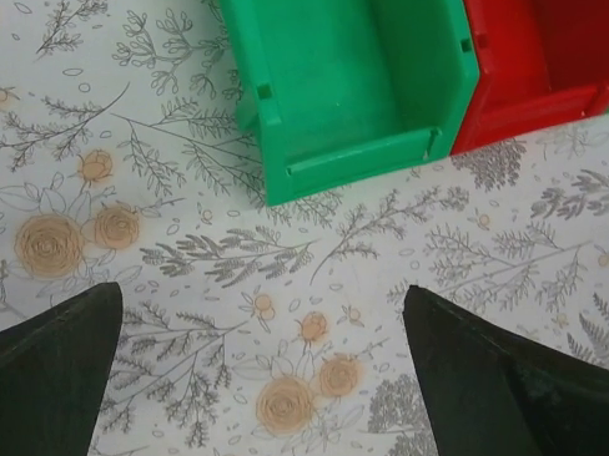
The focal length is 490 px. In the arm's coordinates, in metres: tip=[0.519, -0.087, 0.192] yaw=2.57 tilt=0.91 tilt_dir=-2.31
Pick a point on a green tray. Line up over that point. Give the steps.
Green tray: at (350, 36)
Going straight down, the gripper lands at: (210, 270)
Offset right in the image ≈ 0.091 m
Offset up in the image ≈ 0.155 m
Image right, in the arm's axes = (cos(yaw), sin(yaw)) = (cos(2.57), sin(2.57)) = (-0.841, 0.541)
Image up, in the arm's axes = (-sin(yaw), cos(yaw)) = (-0.541, -0.841)
Move = offset right * image right + offset up * image up = 0.091 * (-0.841, 0.541) + 0.155 * (-0.541, -0.841) = (-0.160, -0.081) m
Goal = tip + move = (0.519, -0.087) + (-0.160, -0.081) = (0.359, -0.168) m
Distance to move = sqrt((-0.160)^2 + (-0.081)^2) = 0.179 m
Lined up before moving (within 0.02 m)? 0.179 >= 0.02, so no
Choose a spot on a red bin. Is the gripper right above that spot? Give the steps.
Red bin: at (564, 8)
Going straight down, the gripper lands at: (210, 270)
Offset right in the image ≈ 0.231 m
Offset up in the image ≈ 0.176 m
Image right, in the arm's axes = (cos(yaw), sin(yaw)) = (cos(2.57), sin(2.57)) = (-0.841, 0.541)
Image up, in the arm's axes = (-sin(yaw), cos(yaw)) = (-0.541, -0.841)
Move = offset right * image right + offset up * image up = 0.231 * (-0.841, 0.541) + 0.176 * (-0.541, -0.841) = (-0.289, -0.023) m
Goal = tip + move = (0.519, -0.087) + (-0.289, -0.023) = (0.230, -0.110) m
Distance to move = sqrt((-0.289)^2 + (-0.023)^2) = 0.290 m
Lined up (within 0.02 m)? 0.290 >= 0.02, so no
